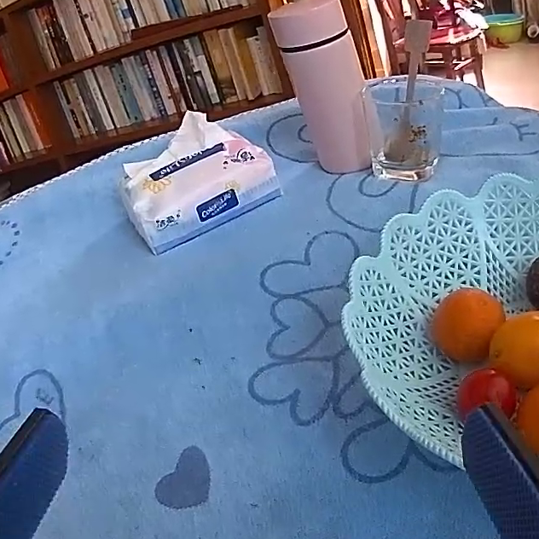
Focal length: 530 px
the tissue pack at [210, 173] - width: 5.0 in
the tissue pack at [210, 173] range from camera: 17.4 in
